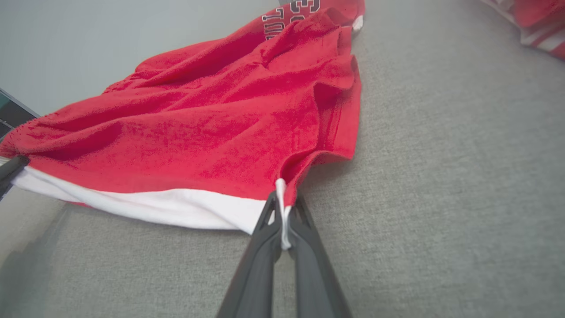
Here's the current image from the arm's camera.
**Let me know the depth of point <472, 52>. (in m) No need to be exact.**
0.15 m

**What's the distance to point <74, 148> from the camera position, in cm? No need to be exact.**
19 cm

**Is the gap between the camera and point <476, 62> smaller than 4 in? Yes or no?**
No

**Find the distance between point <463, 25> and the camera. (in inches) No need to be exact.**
7 in

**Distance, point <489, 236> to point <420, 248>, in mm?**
29 mm

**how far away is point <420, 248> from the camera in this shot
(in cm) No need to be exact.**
10 cm

